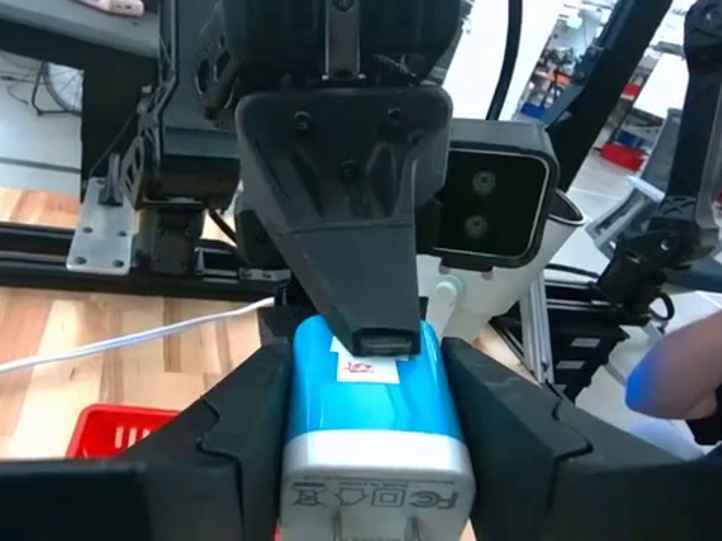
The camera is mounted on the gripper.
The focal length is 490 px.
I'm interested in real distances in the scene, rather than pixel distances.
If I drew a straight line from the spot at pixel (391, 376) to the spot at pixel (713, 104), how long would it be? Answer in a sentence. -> The spot at pixel (391, 376) and the spot at pixel (713, 104) sit about 67.4 cm from each other.
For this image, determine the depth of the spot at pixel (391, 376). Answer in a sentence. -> The spot at pixel (391, 376) is at a depth of 8.3 cm.
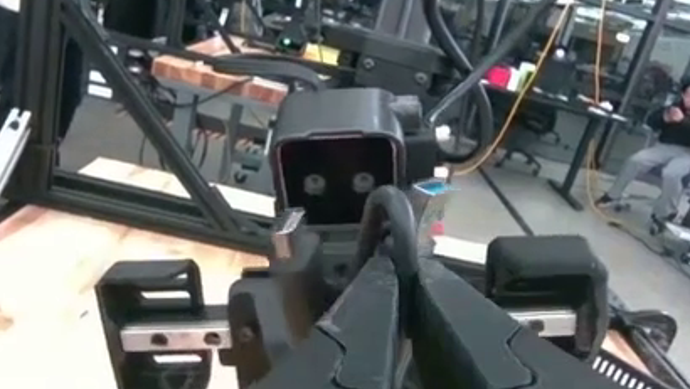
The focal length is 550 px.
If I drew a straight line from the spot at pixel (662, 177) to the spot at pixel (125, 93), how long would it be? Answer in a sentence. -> The spot at pixel (662, 177) and the spot at pixel (125, 93) sit about 408.5 cm from each other.
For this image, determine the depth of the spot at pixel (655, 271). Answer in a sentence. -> The spot at pixel (655, 271) is at a depth of 335.5 cm.
